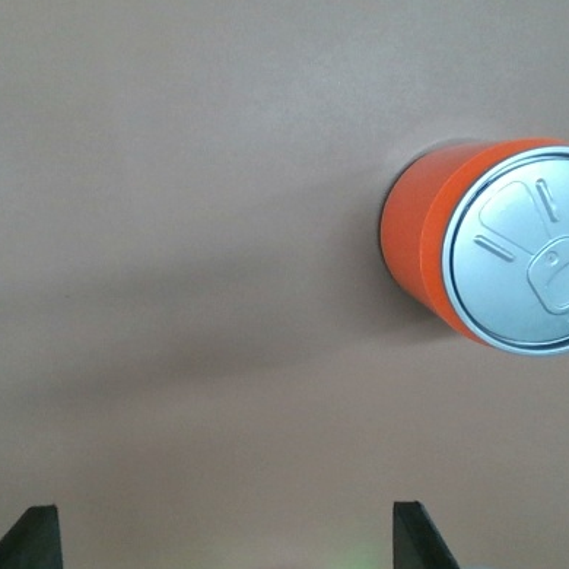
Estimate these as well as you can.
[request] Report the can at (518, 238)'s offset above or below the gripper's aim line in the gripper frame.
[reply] Up by 3.1 inches.
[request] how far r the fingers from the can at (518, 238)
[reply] ~13.9 inches.
